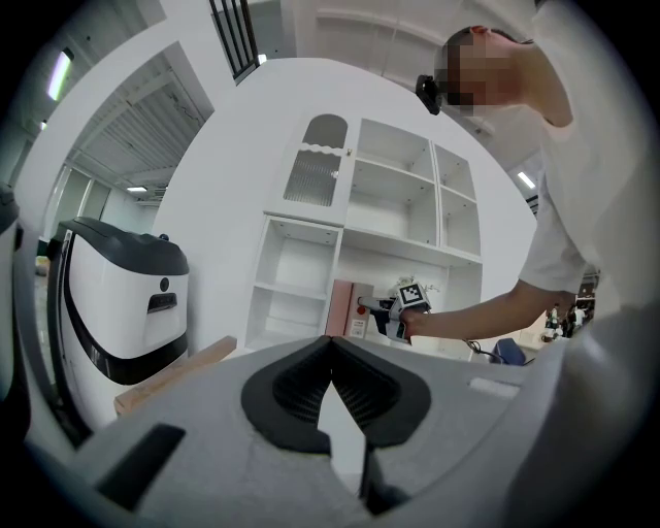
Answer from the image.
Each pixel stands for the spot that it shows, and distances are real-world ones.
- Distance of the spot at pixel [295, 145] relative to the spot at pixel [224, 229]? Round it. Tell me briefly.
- About 59 cm.
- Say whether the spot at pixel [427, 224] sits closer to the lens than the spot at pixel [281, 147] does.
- yes
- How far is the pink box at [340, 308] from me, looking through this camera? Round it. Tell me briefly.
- Roughly 50 cm.
